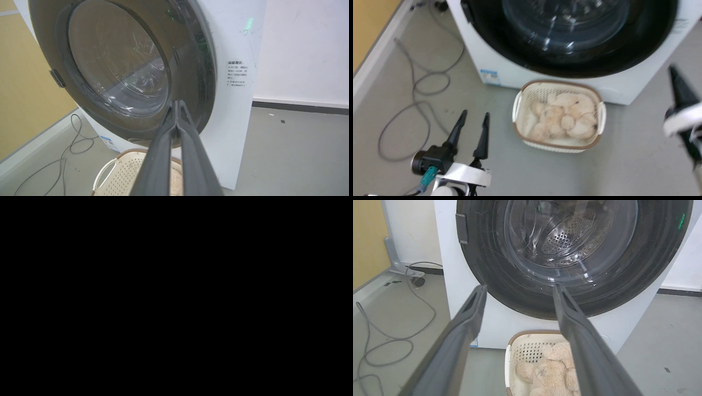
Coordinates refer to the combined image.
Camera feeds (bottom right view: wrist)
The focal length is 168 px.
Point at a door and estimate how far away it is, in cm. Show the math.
Position in the image: (483, 235)
Edges: (459, 240), (681, 240)
Apparent size = 681 − 459 = 222 px
True size ≈ 48.7 cm
Depth = focal length × true size / apparent size = 168 × 48.7 / 222 = 36.9 cm
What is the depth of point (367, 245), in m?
0.790
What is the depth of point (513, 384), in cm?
52.1
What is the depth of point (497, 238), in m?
0.400
